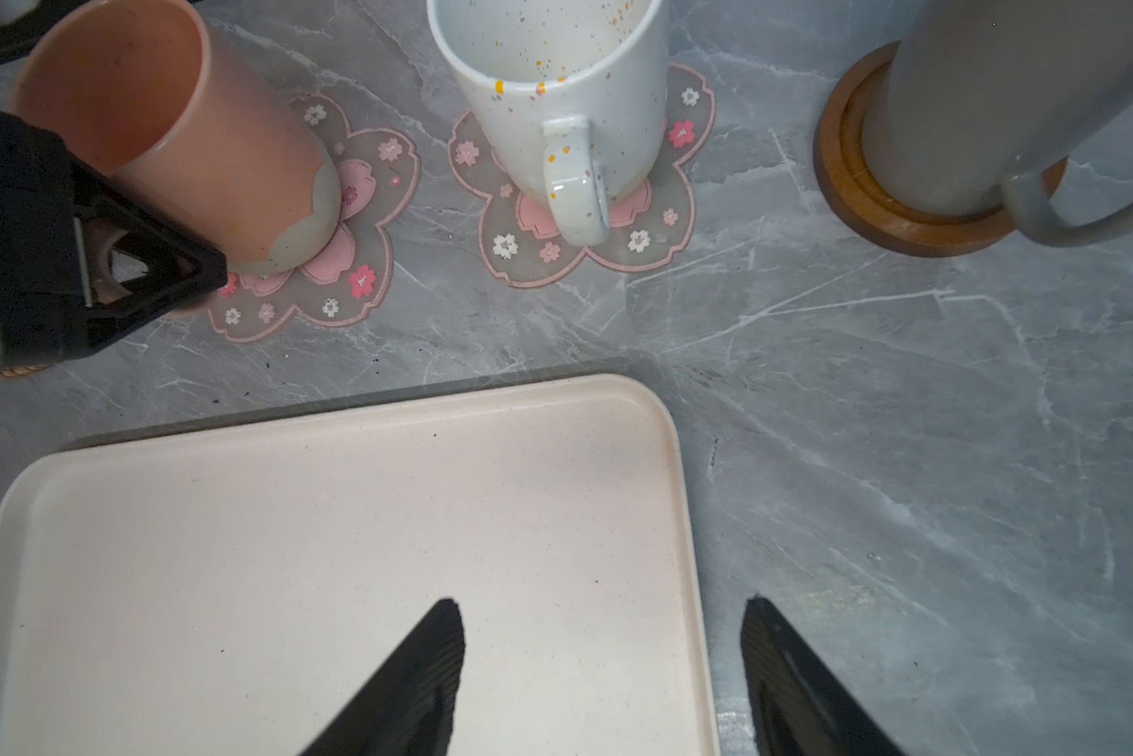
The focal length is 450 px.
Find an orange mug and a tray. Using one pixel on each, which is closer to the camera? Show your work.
Orange mug: pixel (188, 121), depth ≈ 17.2 cm
Tray: pixel (327, 532), depth ≈ 23.2 cm
Compare the depths: 17.2 < 23.2
Closer to the camera: orange mug
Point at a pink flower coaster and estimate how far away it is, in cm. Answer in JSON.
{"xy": [353, 278], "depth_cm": 25.9}
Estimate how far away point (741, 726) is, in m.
0.19
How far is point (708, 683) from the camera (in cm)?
18.4
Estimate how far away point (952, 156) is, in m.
0.18
